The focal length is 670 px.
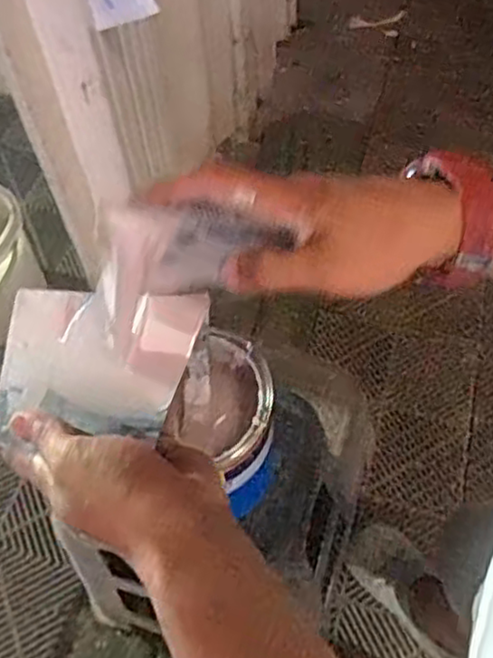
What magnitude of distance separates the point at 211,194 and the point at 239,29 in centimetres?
149.3

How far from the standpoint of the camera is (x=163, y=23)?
60.11 inches

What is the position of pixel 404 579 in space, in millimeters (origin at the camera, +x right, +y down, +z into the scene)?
(307, 443, 1374)

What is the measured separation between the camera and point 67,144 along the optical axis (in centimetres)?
96.4

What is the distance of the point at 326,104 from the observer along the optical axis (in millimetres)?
2036

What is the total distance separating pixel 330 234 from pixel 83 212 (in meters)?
0.790

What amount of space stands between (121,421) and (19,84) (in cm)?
62.5

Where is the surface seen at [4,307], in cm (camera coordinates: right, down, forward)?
(-51.5, -7.1, 152.3)

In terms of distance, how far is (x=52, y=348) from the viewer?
1.518ft

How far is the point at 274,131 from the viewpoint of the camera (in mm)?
1943

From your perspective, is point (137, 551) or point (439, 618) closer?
point (137, 551)

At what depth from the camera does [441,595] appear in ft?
4.451

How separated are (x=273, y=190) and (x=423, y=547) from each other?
3.925ft

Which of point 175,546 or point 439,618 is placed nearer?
point 175,546

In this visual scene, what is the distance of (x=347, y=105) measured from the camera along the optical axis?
205.1 centimetres

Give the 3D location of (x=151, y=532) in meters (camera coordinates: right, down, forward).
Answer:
(-0.044, 0.093, 0.371)

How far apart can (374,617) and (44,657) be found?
593 mm

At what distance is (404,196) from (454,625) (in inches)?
46.96

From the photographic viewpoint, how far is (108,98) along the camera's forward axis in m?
0.937

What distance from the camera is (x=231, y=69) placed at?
5.581 feet
